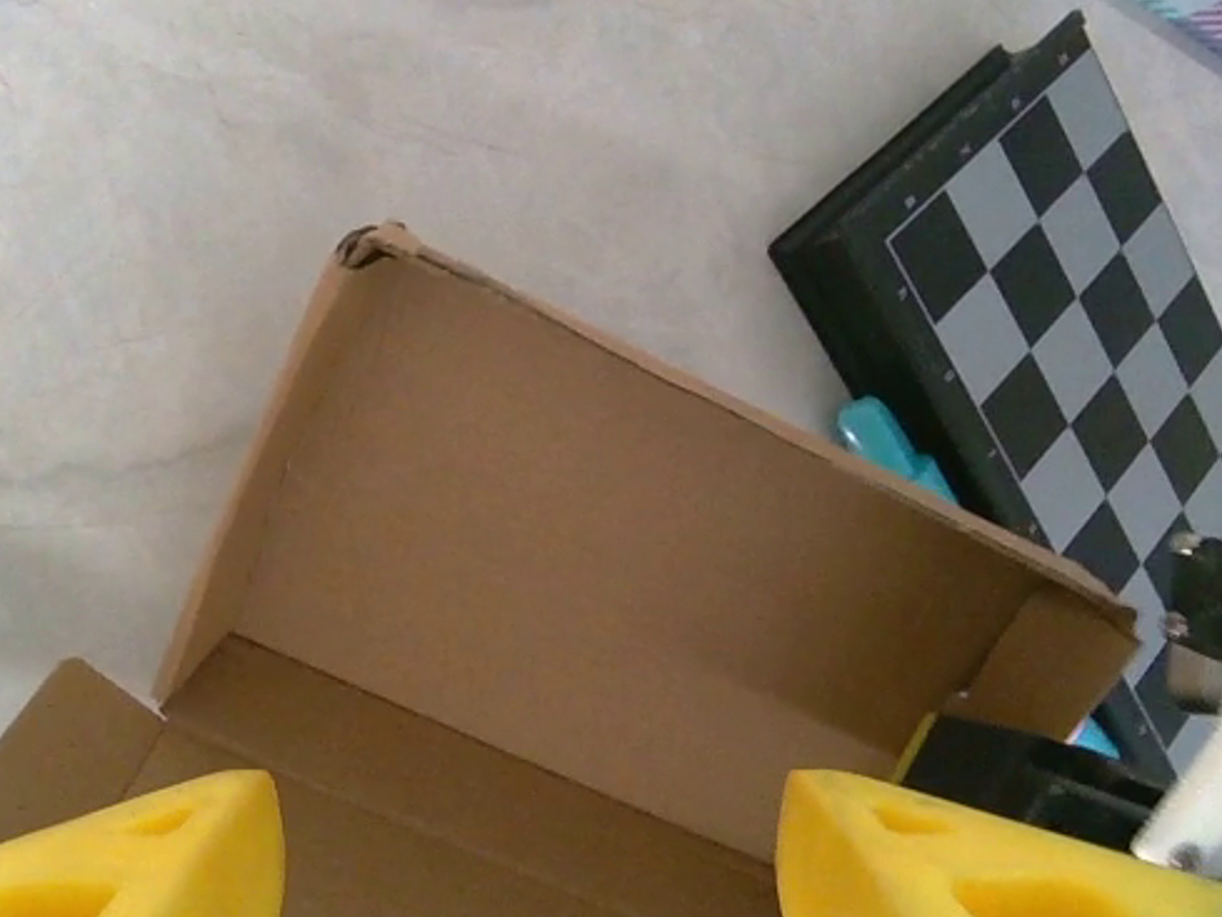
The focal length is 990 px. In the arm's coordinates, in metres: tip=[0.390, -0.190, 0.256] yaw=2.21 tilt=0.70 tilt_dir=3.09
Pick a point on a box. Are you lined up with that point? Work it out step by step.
Box: at (533, 600)
Going straight down, the gripper lands at: (192, 629)
Error right in the picture ≈ 0.098 m
Error up in the picture ≈ 0.003 m
Picture right, in the arm's axes = (cos(yaw), sin(yaw)) = (cos(2.21), sin(2.21)) = (-0.597, 0.803)
Picture up, in the arm's axes = (-sin(yaw), cos(yaw)) = (-0.803, -0.597)
Move = error right · picture right + error up · picture up = 0.098 · (-0.597, 0.803) + 0.003 · (-0.803, -0.597) = (-0.061, 0.077) m
Target = tip + move = (0.390, -0.190) + (-0.061, 0.077) = (0.329, -0.113) m
Length of the move = √((-0.061)² + 0.077²) = 0.098 m
Lined up (within 0.02 m)? 0.098 ≥ 0.02, so no
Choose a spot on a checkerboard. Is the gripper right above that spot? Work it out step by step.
Checkerboard: at (995, 281)
Going straight down, the gripper lands at: (192, 629)
Error right in the picture ≈ 0.312 m
Error up in the picture ≈ 0.125 m
Picture right, in the arm's axes = (cos(yaw), sin(yaw)) = (cos(2.21), sin(2.21)) = (-0.597, 0.803)
Picture up, in the arm's axes = (-sin(yaw), cos(yaw)) = (-0.803, -0.597)
Move = error right · picture right + error up · picture up = 0.312 · (-0.597, 0.803) + 0.125 · (-0.803, -0.597) = (-0.287, 0.176) m
Target = tip + move = (0.390, -0.190) + (-0.287, 0.176) = (0.103, -0.014) m
Length of the move = √((-0.287)² + 0.176²) = 0.337 m
Lined up (within 0.02 m)? 0.337 ≥ 0.02, so no
